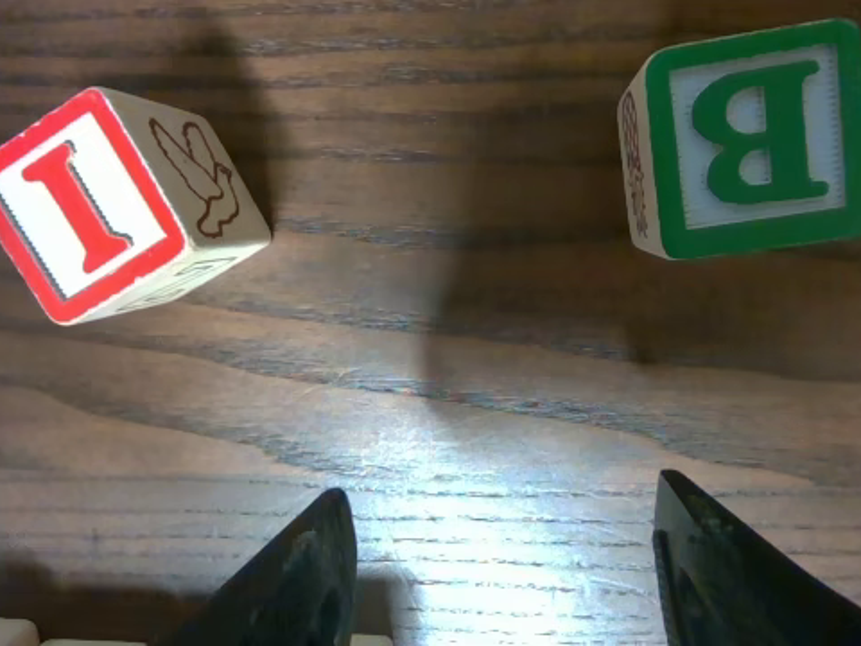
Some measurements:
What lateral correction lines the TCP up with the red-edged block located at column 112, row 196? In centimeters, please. left 6.0
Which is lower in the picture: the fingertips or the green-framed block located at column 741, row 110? the fingertips
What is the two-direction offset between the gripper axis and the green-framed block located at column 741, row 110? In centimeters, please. right 3.6, up 6.4
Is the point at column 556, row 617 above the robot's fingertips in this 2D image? no
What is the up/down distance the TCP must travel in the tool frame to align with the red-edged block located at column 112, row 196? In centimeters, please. up 5.1
